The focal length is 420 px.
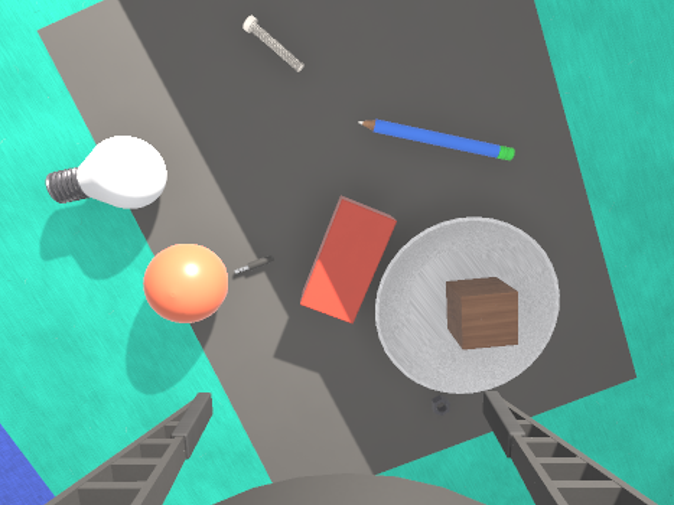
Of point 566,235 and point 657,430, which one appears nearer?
point 566,235

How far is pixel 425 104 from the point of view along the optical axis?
361mm

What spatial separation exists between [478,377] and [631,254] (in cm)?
18.5

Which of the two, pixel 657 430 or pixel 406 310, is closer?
pixel 406 310

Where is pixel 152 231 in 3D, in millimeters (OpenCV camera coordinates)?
(-165, -19, 379)

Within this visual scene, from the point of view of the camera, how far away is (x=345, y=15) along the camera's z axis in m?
0.346

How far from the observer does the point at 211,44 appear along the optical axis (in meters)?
0.349

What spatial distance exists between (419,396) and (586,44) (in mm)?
349

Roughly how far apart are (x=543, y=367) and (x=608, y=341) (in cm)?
6.7

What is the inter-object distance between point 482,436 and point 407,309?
0.537ft

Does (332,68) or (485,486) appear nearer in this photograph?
(332,68)

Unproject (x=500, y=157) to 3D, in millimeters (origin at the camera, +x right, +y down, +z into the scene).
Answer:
(141, -82, 364)

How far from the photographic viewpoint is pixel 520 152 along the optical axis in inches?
14.61

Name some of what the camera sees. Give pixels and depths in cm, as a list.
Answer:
- bolt (270,42): 34.1 cm
- block (347,260): 34.6 cm
- bulb (113,175): 31.3 cm
- pen (439,139): 35.7 cm
- plug (256,264): 38.0 cm
- bowl (425,309): 39.5 cm

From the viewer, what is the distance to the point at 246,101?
0.358m

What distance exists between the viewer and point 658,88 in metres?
0.363

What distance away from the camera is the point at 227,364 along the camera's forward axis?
407mm

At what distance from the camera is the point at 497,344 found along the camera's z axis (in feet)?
1.151
